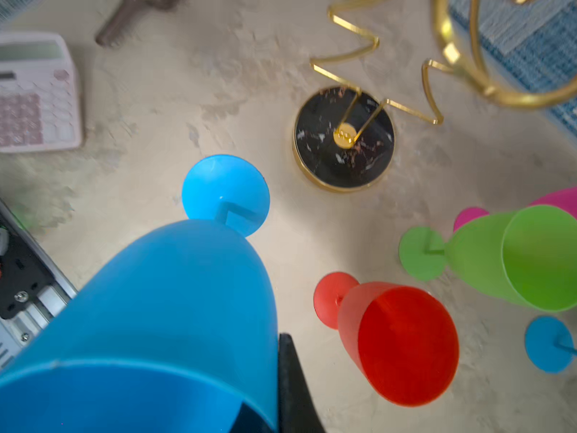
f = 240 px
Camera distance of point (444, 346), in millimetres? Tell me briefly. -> Point (444, 346) sits 210 mm from the camera.
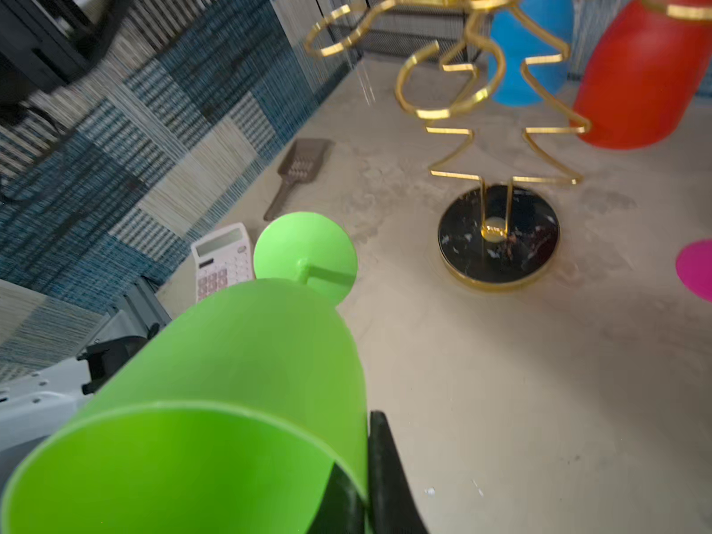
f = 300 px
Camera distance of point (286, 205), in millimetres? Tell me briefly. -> Point (286, 205) sits 603 mm from the camera.
